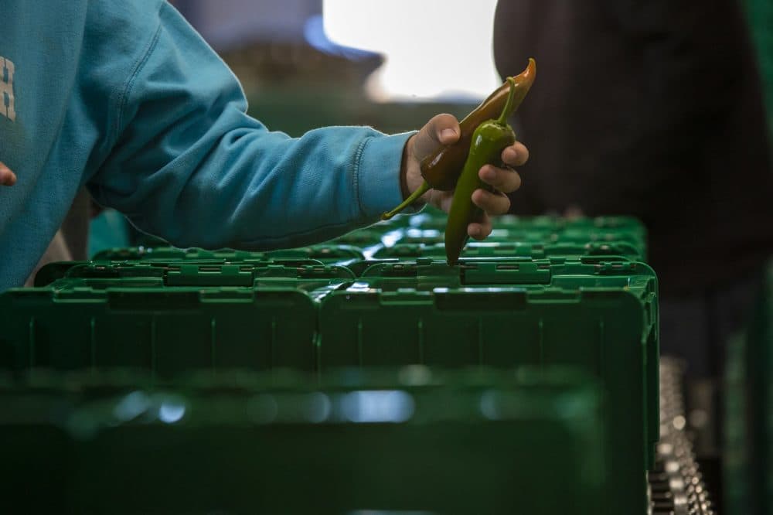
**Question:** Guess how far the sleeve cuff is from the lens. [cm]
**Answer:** 174

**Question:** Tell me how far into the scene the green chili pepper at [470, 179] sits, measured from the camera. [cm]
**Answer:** 158

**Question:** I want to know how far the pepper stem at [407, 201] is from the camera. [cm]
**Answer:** 167

